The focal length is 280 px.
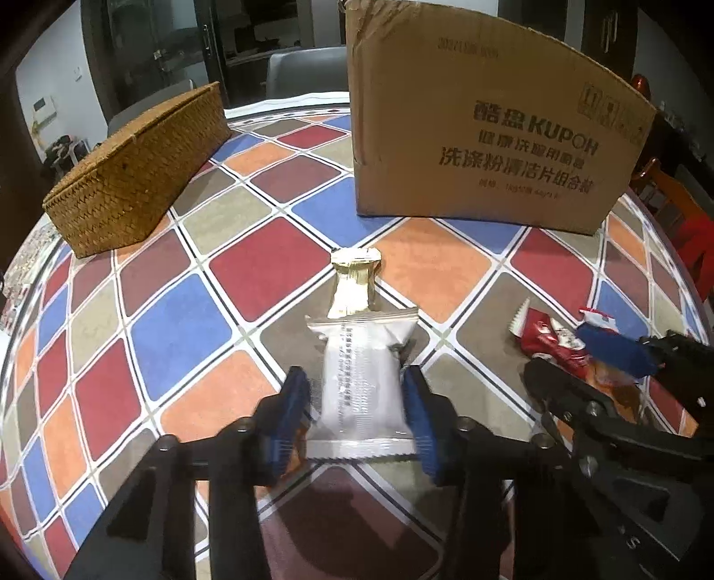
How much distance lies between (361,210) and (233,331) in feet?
0.383

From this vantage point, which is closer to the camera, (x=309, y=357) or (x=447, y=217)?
(x=309, y=357)

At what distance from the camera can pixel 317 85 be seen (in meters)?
0.683

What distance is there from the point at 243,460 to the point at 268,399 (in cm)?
3.3

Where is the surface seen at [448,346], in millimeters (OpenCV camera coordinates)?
(49, 22, 135)

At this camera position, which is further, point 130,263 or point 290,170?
point 290,170

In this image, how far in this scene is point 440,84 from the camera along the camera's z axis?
0.103 meters

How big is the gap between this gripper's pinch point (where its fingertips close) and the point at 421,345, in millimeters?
37

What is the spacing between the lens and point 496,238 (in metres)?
0.179

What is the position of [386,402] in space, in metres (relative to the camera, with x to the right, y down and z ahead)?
(0.013, 0.039, 0.102)

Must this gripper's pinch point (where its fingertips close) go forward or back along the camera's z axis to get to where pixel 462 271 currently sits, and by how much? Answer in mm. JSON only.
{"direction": "forward", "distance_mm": 31}

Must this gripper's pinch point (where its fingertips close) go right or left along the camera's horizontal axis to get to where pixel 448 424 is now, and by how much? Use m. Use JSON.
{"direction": "right", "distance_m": 0.030}

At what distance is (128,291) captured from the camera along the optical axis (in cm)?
16.5

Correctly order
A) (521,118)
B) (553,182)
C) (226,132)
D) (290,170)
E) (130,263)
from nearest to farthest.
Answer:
(521,118) → (553,182) → (130,263) → (290,170) → (226,132)

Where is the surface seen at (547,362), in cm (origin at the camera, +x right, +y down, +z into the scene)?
(9.0, 2.8, 10.2)

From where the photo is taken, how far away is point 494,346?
0.436 ft

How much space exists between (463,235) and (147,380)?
229 millimetres

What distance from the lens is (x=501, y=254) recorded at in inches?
6.70

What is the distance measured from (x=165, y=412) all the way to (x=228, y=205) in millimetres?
176

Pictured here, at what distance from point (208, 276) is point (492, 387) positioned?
0.607 ft

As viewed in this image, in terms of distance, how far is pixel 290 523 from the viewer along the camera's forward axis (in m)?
0.089

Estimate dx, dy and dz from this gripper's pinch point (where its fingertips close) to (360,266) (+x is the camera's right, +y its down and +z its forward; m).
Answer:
(0.004, -0.056, 0.024)

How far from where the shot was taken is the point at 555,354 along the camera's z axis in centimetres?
11.2

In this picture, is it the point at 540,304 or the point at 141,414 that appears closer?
the point at 141,414

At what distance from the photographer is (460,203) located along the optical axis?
0.175 meters

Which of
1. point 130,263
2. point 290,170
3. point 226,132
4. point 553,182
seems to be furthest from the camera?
point 226,132

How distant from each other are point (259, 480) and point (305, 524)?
5.1 centimetres
